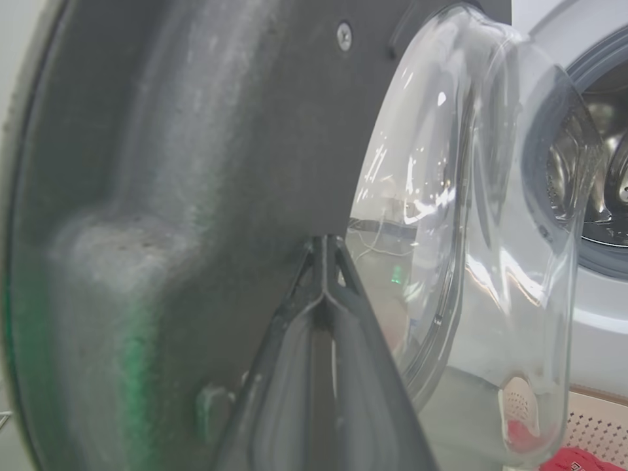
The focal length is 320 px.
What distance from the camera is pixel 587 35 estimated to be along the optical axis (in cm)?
33.9

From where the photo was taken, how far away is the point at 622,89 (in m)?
0.591

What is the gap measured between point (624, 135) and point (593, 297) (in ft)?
1.391

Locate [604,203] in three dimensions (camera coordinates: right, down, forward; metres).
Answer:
(0.682, -0.075, 0.702)

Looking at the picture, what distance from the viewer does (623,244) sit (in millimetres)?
434

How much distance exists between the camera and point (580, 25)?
0.337 meters

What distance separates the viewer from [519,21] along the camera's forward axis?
0.350m

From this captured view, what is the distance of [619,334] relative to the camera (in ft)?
1.465

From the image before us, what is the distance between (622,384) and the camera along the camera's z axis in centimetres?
48.0

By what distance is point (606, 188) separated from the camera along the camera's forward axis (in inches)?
27.06

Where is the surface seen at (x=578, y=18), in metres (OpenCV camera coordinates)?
(0.306, -0.252, 0.336)

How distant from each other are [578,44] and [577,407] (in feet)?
1.710

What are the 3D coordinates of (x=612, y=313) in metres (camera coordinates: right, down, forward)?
(0.452, 0.119, 0.455)

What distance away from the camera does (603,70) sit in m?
0.345
